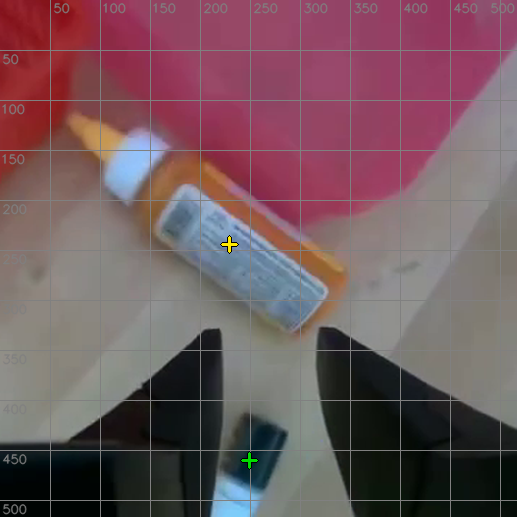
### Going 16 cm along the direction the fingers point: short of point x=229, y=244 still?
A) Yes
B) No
B) No

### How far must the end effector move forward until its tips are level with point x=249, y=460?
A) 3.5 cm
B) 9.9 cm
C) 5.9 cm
A) 3.5 cm

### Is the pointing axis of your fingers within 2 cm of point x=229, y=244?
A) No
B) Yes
B) Yes

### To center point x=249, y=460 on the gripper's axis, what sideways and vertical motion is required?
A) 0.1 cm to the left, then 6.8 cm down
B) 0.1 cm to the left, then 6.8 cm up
A) 0.1 cm to the left, then 6.8 cm down

